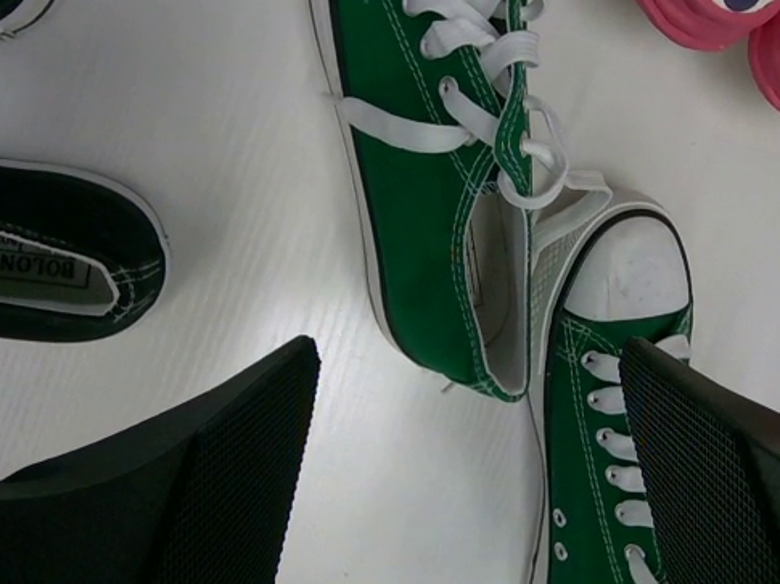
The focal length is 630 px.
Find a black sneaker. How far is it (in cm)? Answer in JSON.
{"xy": [50, 229], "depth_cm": 19.6}
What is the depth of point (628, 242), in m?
0.29
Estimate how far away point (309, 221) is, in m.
0.28
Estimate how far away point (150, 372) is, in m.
0.27
